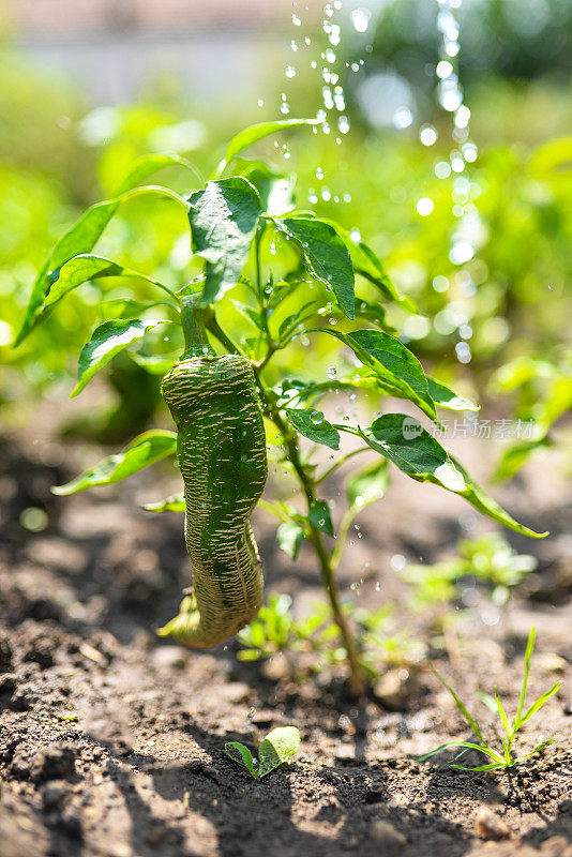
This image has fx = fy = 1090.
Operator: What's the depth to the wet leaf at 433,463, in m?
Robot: The depth is 0.492 m.
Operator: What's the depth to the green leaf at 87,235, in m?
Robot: The depth is 0.525 m.
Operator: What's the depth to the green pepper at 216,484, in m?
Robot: The depth is 0.482 m.
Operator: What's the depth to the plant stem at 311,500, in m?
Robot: The depth is 0.544 m.
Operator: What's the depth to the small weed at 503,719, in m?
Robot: The depth is 0.549 m.
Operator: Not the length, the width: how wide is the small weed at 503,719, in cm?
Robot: Somewhere near 7.0 cm.
